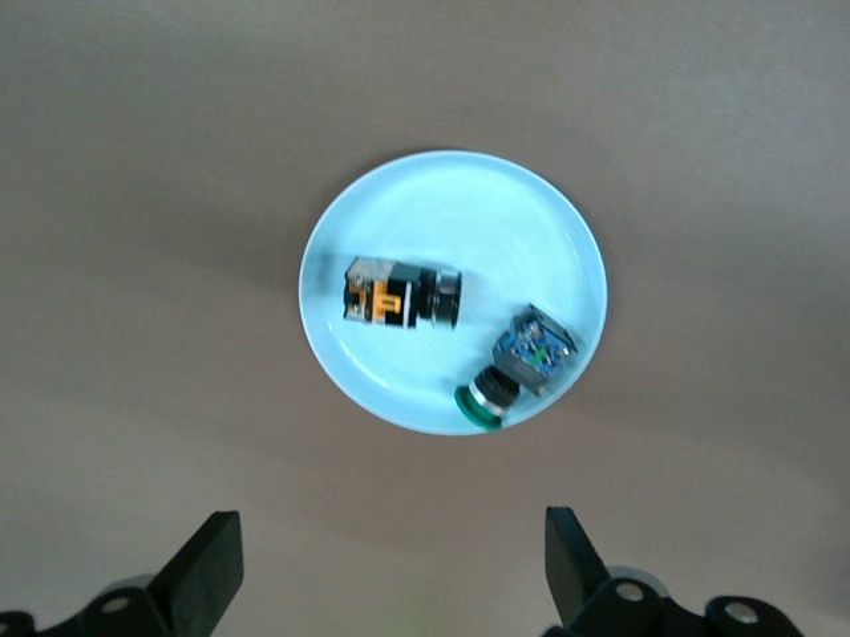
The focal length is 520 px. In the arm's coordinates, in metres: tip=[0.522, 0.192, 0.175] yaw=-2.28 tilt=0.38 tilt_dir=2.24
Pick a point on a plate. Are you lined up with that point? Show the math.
Plate: at (473, 212)
Going straight down, the gripper lands at: (429, 317)
Offset right in the image ≈ 0.024 m
Offset up in the image ≈ 0.052 m
Image right, in the arm's axes = (cos(yaw), sin(yaw)) = (cos(-2.28), sin(-2.28)) = (-0.651, -0.759)
Image up, in the arm's axes = (-sin(yaw), cos(yaw)) = (0.759, -0.651)
Move = offset right × image right + offset up × image up = 0.024 × (-0.651, -0.759) + 0.052 × (0.759, -0.651) = (0.024, -0.052) m
Goal = tip + move = (0.522, 0.192) + (0.024, -0.052) = (0.546, 0.140) m
Distance to move = √(0.024² + (-0.052)²) = 0.057 m
Lined up (within 0.02 m)? 0.057 ≥ 0.02, so no
